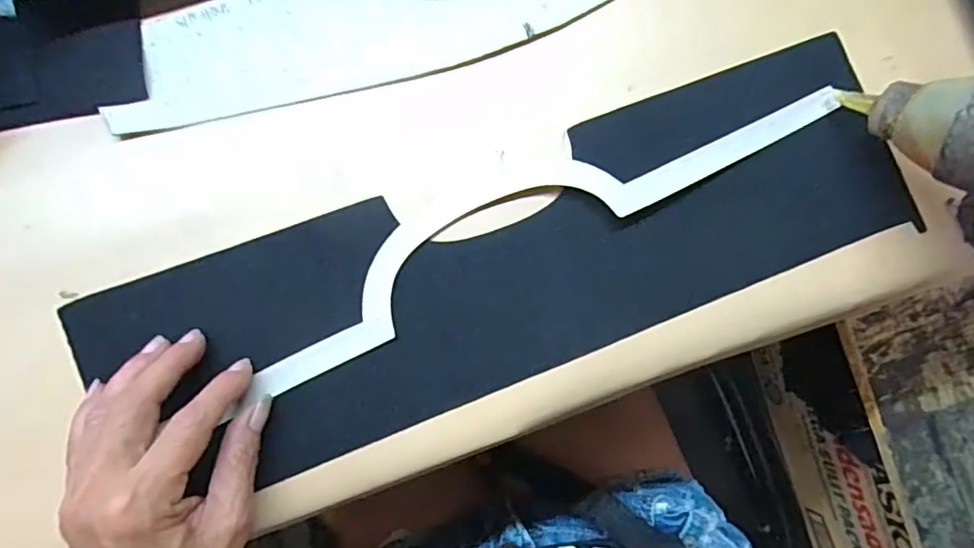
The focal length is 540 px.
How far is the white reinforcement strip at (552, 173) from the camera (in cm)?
28.7
